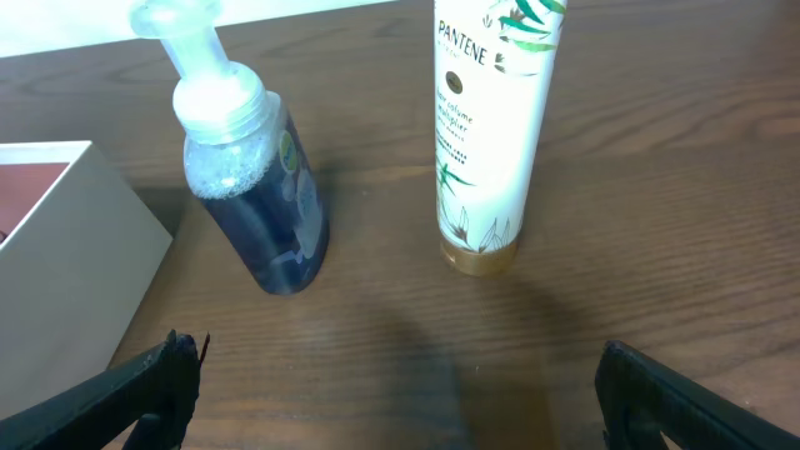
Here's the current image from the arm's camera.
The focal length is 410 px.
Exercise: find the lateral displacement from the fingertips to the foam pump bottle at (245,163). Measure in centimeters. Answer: Should be 7.1 cm to the left.
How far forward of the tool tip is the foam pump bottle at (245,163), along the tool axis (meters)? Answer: Approximately 0.111 m.
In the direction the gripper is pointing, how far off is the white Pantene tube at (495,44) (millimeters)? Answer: 82 mm from the fingertips.
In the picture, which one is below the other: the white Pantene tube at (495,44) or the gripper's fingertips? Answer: The gripper's fingertips appear below the white Pantene tube at (495,44) in the picture.
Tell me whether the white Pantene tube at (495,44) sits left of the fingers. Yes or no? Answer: No.
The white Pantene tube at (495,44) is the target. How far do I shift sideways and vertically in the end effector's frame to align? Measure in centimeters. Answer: It's 3.4 cm to the right and 6.9 cm up.
